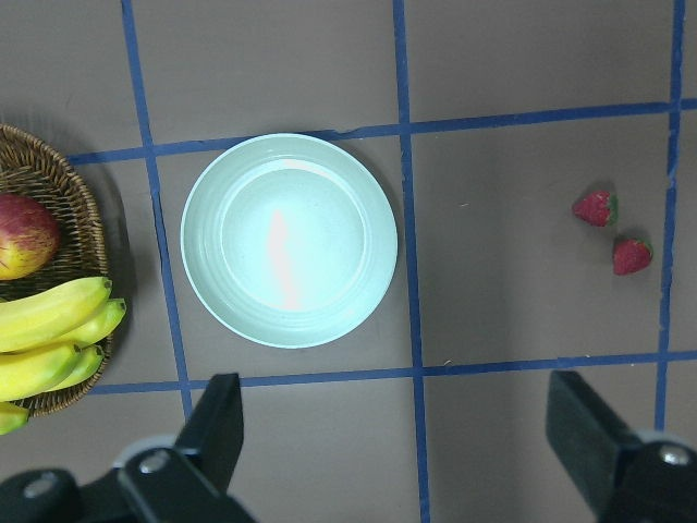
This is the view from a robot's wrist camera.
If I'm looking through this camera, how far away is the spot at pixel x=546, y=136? about 457 millimetres
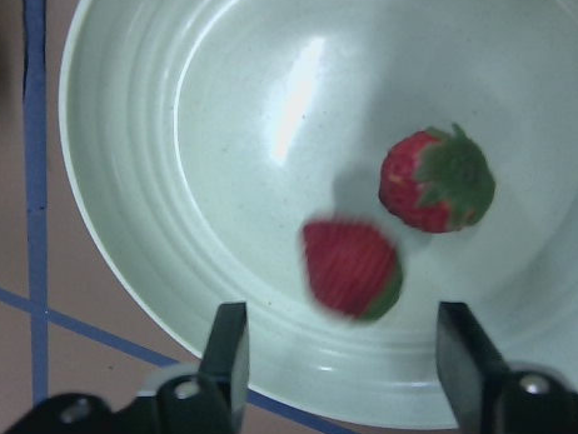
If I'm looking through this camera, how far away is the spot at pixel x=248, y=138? about 197 millimetres
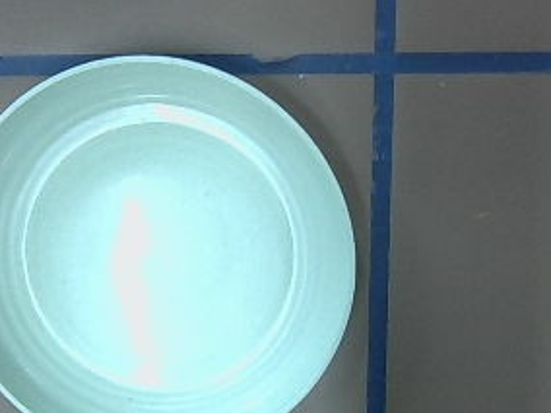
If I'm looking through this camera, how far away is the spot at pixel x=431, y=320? about 459 millimetres
